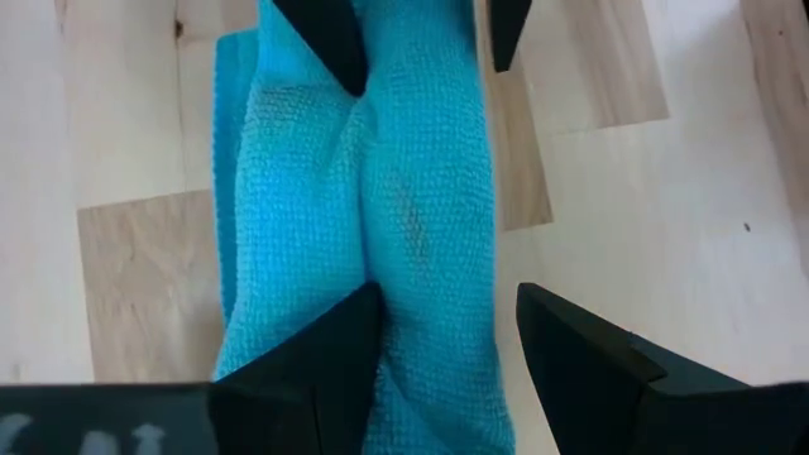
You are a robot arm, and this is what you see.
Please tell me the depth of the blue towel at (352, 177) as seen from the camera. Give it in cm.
10.7 centimetres.
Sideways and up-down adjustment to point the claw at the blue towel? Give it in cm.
2.5 centimetres left, 3.2 centimetres up.
